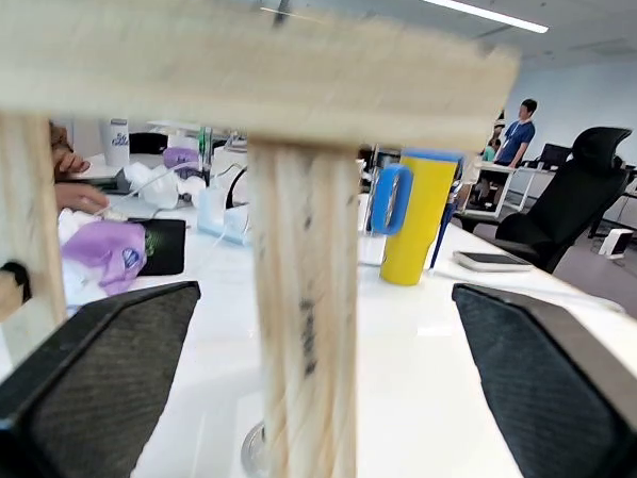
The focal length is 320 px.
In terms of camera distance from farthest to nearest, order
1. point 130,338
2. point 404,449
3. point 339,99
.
point 404,449 → point 339,99 → point 130,338

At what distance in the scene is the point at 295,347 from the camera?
112 mm

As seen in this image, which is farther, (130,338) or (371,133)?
(371,133)

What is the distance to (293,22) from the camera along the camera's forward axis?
0.267 ft

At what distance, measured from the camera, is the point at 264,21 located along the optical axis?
0.263ft

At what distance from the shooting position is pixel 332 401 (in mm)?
118

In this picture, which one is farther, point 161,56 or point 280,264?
point 280,264

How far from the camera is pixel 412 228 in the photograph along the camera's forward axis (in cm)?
49.8

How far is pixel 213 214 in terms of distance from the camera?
2.061 feet

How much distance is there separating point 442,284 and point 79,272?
0.522 metres

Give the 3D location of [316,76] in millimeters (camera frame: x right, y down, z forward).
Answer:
(0, -41, 86)

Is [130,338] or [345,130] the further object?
[345,130]

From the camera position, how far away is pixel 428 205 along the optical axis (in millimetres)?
486

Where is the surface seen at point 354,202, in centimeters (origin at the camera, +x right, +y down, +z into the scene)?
(1.2, -1.2, 11.0)

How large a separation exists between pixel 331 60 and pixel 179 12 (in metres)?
0.036

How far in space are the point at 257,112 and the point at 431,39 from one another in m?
0.049

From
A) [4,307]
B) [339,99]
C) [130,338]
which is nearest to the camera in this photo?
[130,338]

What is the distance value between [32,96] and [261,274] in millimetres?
73

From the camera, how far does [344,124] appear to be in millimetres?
92

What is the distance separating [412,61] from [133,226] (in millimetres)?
458

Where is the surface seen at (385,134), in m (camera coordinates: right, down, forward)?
(0.019, -0.030, 0.095)

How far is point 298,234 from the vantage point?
105 millimetres

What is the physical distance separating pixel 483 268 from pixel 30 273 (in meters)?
0.664
